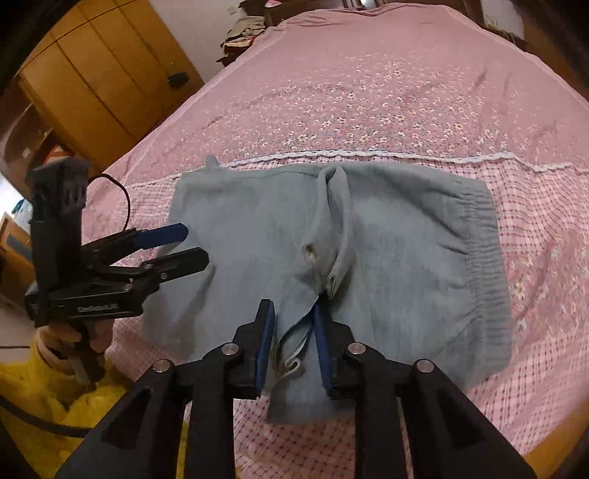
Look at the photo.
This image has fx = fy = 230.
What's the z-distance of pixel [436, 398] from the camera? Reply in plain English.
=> The camera sees pixel [436, 398] at a depth of 4.8 centimeters.
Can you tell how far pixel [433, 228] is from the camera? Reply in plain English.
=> From the lens, pixel [433, 228] is about 12.6 centimeters away.
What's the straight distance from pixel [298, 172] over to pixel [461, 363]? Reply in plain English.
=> The segment joining pixel [298, 172] and pixel [461, 363] has a length of 17.6 centimeters.
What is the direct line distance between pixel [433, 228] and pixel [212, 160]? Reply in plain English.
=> The segment joining pixel [433, 228] and pixel [212, 160] has a length of 24.7 centimeters.
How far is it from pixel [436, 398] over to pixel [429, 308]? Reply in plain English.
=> The direct distance between pixel [436, 398] and pixel [429, 308] works out to 6.7 centimeters.
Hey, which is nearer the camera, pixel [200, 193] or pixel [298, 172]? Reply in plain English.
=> In the depth comparison of pixel [200, 193] and pixel [298, 172], the closer one is pixel [298, 172].
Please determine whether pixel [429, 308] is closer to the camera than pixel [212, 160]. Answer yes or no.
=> Yes
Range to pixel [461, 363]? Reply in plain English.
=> Seen from the camera, pixel [461, 363] lies at a depth of 8.5 centimeters.
